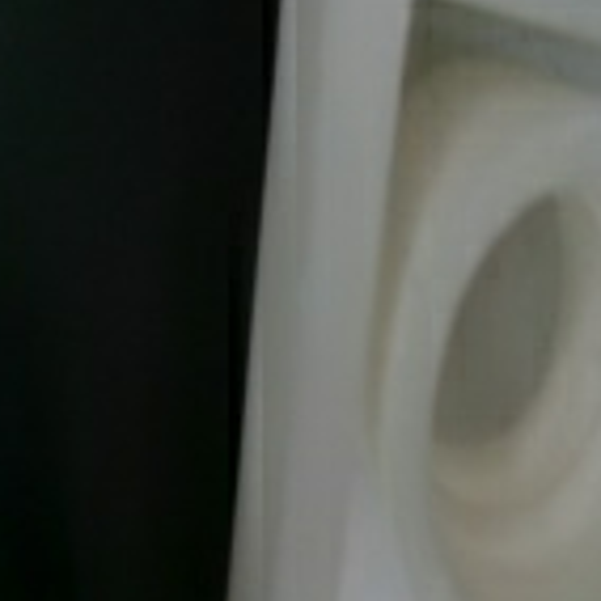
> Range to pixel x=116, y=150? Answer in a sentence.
The distance between the lens and pixel x=116, y=150 is 3.2 inches.
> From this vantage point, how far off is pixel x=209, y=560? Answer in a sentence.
The range from the camera to pixel x=209, y=560 is 3.5 inches.
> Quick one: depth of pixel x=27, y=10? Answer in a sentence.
The range from the camera to pixel x=27, y=10 is 3.0 inches.
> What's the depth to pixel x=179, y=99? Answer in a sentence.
The z-distance from the camera to pixel x=179, y=99 is 3.2 inches.
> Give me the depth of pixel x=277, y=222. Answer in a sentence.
Measured from the camera, pixel x=277, y=222 is 3.3 inches away.
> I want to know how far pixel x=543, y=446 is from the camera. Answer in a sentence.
Pixel x=543, y=446 lies at roughly 3.1 inches from the camera.
